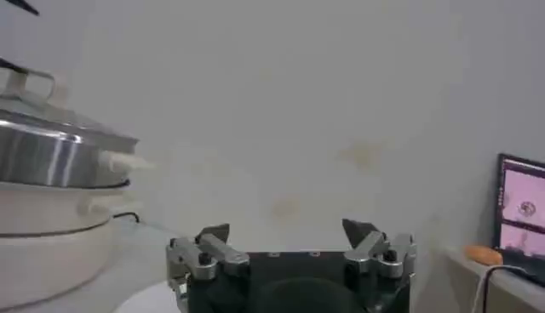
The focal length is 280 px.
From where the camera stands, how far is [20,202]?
0.300 meters

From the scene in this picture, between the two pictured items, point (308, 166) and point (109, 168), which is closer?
point (109, 168)

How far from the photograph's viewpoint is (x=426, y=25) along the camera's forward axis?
68.6 cm

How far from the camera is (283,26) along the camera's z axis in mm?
729

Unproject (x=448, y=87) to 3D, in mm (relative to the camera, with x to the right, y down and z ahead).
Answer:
(428, -181, 678)

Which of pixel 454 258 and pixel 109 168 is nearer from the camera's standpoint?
pixel 109 168

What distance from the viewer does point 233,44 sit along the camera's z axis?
74.4 cm

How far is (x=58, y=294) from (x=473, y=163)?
841 millimetres

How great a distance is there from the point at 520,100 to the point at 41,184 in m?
0.938

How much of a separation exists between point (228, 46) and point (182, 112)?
0.218 meters

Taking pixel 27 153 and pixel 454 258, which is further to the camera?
pixel 454 258

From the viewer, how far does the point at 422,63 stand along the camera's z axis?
0.686 m

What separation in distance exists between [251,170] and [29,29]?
778 mm

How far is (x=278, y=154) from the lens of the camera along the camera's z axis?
2.359ft

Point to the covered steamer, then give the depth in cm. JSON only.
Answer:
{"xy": [51, 153], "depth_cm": 30.8}

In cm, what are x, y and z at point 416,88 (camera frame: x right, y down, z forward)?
(35.3, -17.8, 68.6)

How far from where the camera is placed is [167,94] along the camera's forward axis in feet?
2.485

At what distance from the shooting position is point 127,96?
30.19 inches
